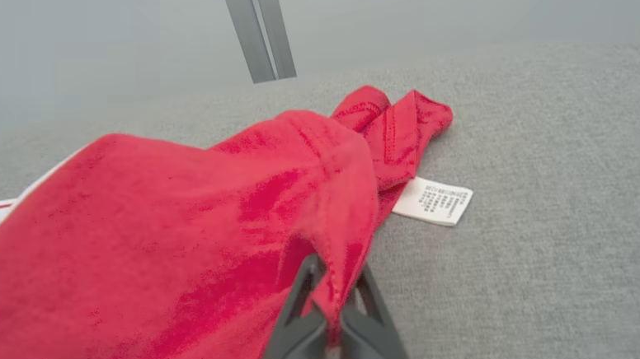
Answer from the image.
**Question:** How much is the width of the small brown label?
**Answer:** This photo doesn't show any small brown label.

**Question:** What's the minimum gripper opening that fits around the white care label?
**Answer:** 0.031 meters

